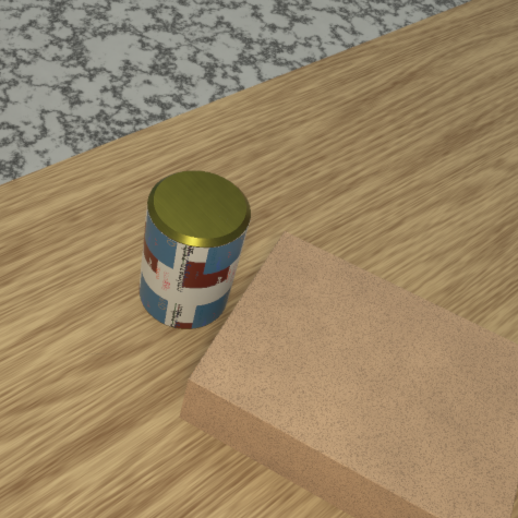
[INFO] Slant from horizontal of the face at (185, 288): 90°
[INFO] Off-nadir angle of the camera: 41°
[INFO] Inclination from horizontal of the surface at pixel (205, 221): 0°
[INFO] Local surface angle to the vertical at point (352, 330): 90°
